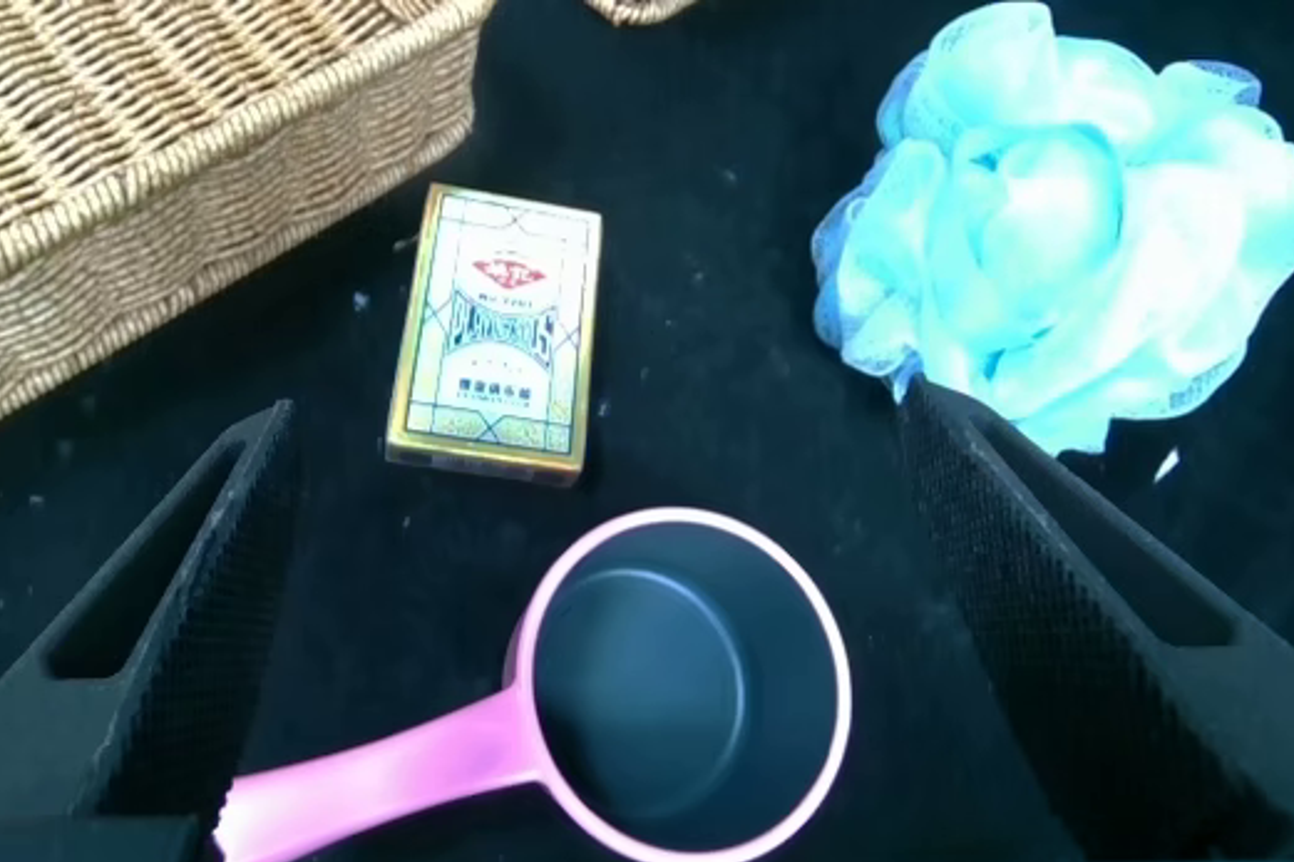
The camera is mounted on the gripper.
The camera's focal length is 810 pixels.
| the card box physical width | 60 mm |
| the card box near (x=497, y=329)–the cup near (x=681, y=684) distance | 126 mm |
